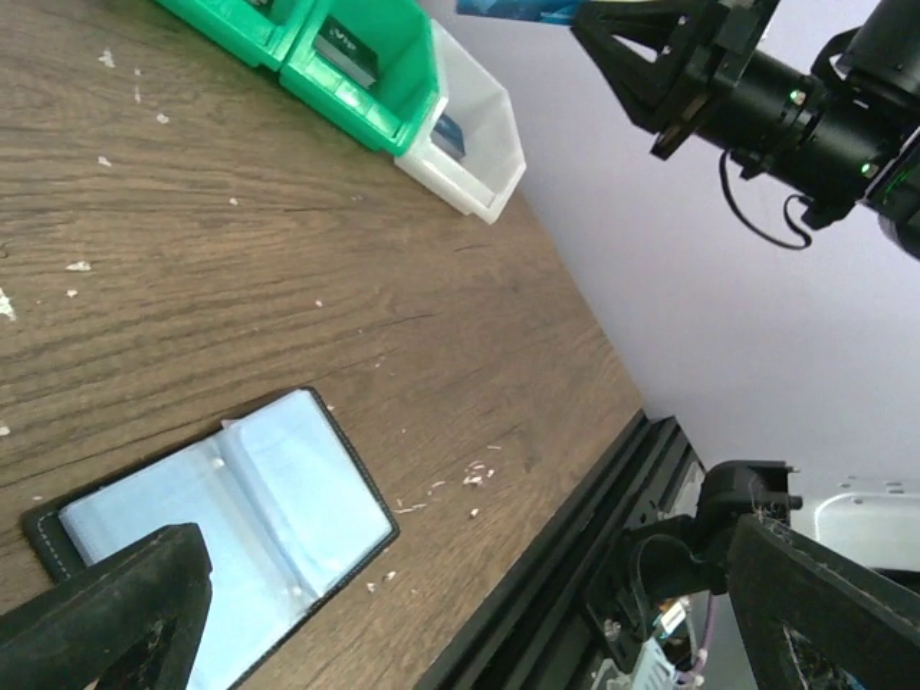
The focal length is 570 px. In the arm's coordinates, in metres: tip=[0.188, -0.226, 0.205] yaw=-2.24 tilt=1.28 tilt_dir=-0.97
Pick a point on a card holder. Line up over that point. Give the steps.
Card holder: pixel (285, 503)
Where the gripper would land: below the picture
Error right in the picture ≈ 0.052 m
Error up in the picture ≈ 0.092 m
Picture right, in the arm's axes = (cos(yaw), sin(yaw)) = (cos(-2.24), sin(-2.24)) = (-0.620, -0.784)
Picture up, in the arm's axes = (-sin(yaw), cos(yaw)) = (0.784, -0.620)
Move = error right × picture right + error up × picture up = 0.052 × (-0.620, -0.784) + 0.092 × (0.784, -0.620) = (0.040, -0.098) m
New position = tip + move = (0.188, -0.226) + (0.040, -0.098) = (0.228, -0.324) m
Distance to move = √(0.040² + (-0.098)²) = 0.106 m
Lined up to begin with (within 0.02 m)? 0.106 ≥ 0.02, so no
